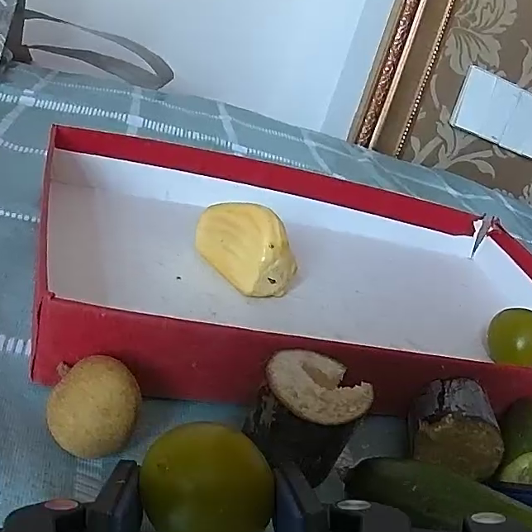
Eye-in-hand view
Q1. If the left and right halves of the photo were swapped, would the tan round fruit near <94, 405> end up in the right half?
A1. yes

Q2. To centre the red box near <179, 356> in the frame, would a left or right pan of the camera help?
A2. left

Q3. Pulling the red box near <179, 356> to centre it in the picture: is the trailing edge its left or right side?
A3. left

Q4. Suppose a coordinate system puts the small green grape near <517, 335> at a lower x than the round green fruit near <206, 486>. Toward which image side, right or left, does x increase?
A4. left

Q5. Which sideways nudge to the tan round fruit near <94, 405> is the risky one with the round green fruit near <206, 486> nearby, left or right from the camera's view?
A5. right

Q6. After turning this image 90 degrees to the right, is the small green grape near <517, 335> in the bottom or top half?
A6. bottom

